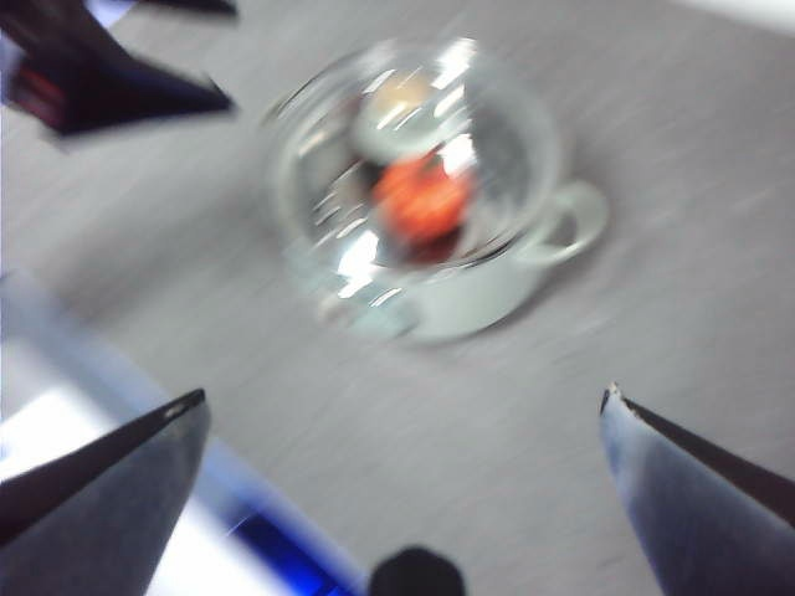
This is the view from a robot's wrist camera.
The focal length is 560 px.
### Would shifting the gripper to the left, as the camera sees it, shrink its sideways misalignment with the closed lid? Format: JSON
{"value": "yes"}

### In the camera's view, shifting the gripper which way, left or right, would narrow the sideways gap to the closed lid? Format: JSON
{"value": "left"}

